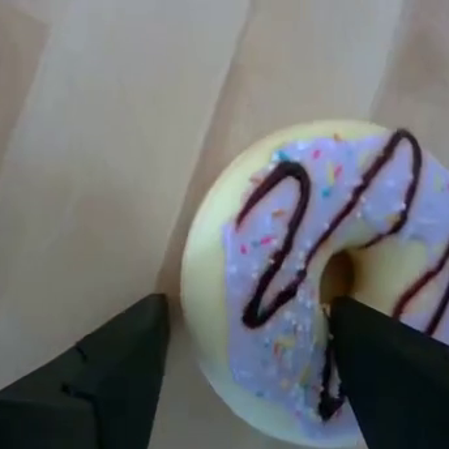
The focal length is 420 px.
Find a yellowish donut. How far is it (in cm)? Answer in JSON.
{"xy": [334, 216], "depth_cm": 9.2}
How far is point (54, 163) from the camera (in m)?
0.097
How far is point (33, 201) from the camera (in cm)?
9.6
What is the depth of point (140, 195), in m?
0.104
